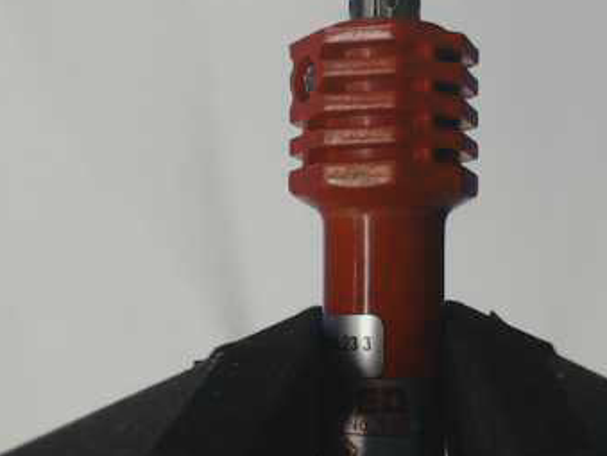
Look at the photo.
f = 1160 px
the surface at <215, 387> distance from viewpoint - 113 millimeters
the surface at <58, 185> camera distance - 352 millimeters
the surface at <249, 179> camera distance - 355 millimeters
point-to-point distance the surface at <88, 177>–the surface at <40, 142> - 17 millimeters
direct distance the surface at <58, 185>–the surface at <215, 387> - 249 millimeters
